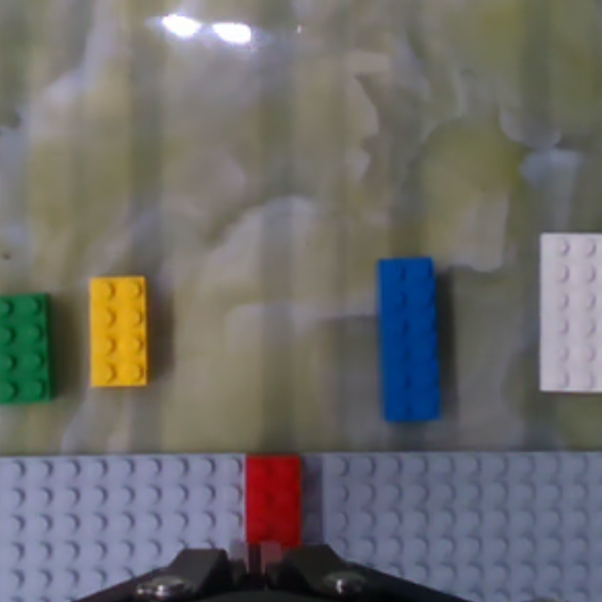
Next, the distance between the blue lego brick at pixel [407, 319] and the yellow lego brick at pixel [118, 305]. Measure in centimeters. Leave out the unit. 8.5
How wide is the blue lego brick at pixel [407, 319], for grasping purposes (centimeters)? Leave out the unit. 1.6
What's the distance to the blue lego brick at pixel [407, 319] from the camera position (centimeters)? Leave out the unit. 27.3
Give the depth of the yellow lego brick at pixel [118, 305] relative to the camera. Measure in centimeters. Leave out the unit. 27.0
